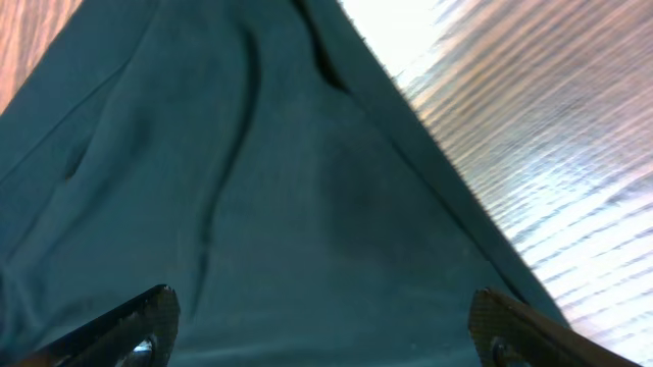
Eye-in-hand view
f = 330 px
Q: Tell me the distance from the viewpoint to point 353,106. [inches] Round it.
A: 7 in.
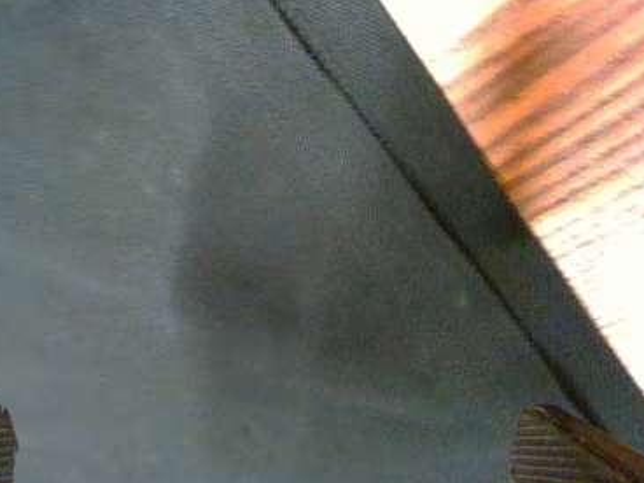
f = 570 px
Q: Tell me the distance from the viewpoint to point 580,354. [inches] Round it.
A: 5 in.
